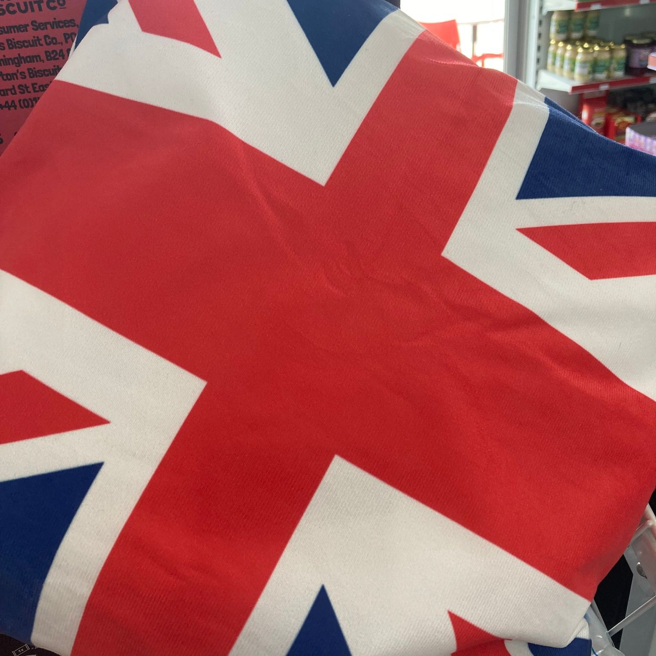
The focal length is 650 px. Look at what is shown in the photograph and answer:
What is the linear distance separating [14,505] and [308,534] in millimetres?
247

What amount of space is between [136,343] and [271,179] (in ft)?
0.71

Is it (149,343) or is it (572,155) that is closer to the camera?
(149,343)

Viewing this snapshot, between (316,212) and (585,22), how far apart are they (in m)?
2.34

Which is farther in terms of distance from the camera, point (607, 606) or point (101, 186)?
point (607, 606)

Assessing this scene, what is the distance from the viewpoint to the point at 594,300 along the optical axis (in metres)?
0.66

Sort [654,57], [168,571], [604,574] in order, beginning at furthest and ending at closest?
[654,57] → [604,574] → [168,571]

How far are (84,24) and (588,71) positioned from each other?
2.15 metres

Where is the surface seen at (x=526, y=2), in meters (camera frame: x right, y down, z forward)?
(0.76, -1.25, 2.51)

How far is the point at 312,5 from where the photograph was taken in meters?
0.75

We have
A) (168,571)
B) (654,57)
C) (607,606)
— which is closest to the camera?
(168,571)

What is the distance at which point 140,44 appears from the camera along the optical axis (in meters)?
0.73

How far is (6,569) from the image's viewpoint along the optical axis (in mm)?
532

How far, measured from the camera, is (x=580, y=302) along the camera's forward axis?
66cm

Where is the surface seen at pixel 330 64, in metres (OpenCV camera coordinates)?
(0.00, -0.29, 0.72)

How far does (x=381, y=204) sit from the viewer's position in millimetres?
667

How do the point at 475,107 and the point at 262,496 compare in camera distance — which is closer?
the point at 262,496

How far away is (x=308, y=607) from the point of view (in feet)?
1.79

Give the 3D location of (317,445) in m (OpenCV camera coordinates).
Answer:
(-0.01, 0.10, 0.58)

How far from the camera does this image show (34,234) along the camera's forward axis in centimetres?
65

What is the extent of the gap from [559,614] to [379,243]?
1.26ft

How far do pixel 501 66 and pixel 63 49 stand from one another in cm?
259

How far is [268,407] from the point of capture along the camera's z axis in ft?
1.91
